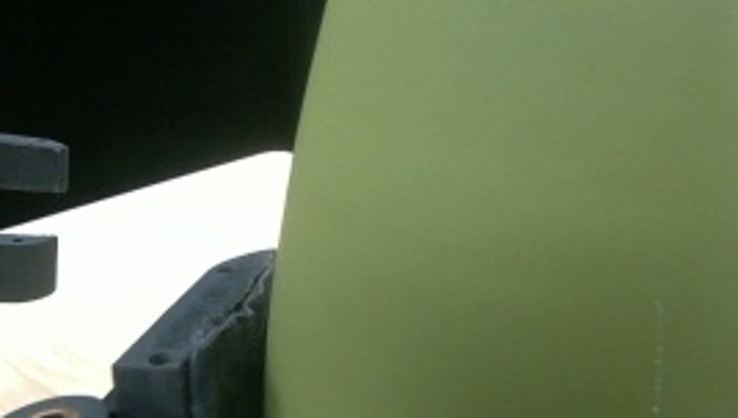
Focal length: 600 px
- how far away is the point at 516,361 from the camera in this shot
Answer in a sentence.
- I'd say 5.7 centimeters.
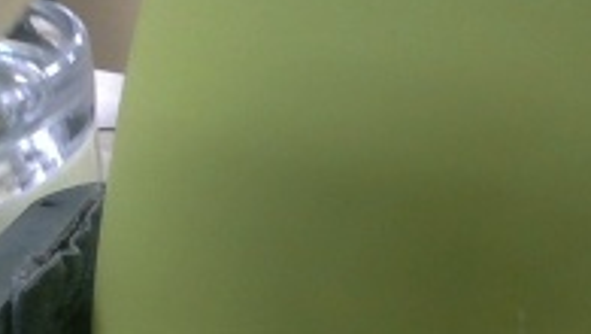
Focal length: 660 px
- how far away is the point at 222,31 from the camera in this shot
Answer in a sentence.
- I'd say 6.1 centimeters.
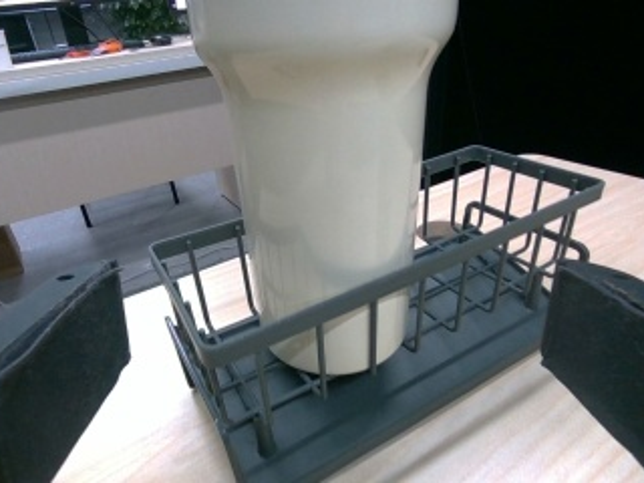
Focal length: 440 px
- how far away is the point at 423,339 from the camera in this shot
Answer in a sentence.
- I'd say 26.3 centimeters.
